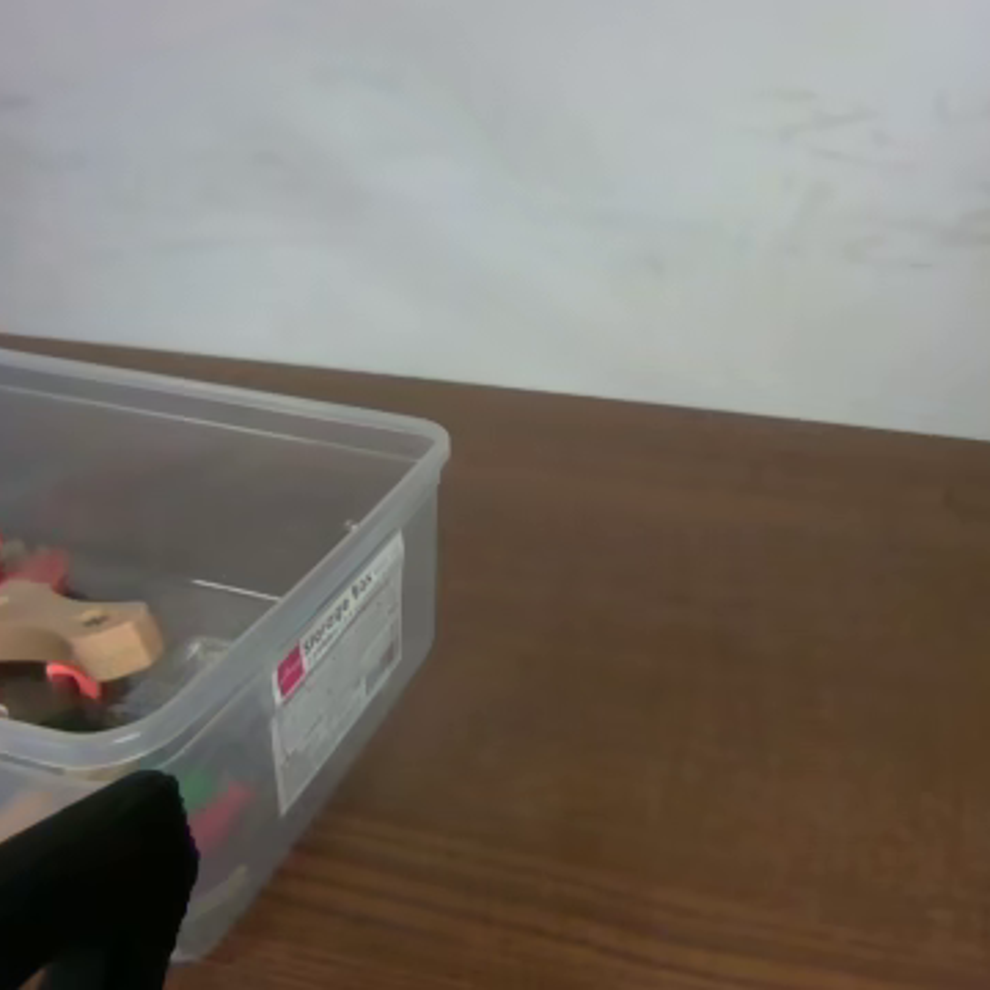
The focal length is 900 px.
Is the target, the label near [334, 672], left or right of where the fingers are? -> left
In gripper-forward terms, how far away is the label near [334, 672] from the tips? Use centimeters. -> 16.5 cm
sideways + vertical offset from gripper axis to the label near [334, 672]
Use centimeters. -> left: 9.2 cm and down: 10.1 cm
